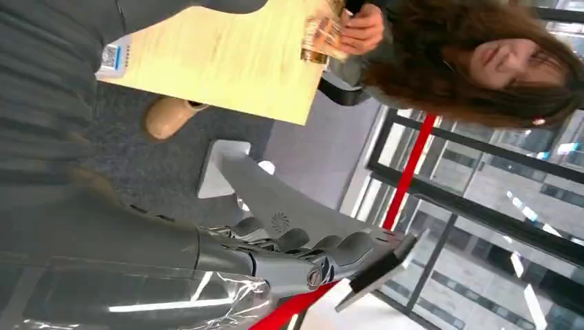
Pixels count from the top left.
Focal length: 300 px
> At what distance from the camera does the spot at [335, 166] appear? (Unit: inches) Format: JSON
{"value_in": 119.2}
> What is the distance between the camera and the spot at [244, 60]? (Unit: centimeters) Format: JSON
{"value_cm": 47.0}
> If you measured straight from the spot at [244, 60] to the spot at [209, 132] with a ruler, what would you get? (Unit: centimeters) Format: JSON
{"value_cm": 109.1}
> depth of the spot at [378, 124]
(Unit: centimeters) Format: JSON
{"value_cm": 354.2}
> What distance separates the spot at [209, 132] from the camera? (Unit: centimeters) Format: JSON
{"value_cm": 150.4}
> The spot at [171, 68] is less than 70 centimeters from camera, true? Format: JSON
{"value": true}
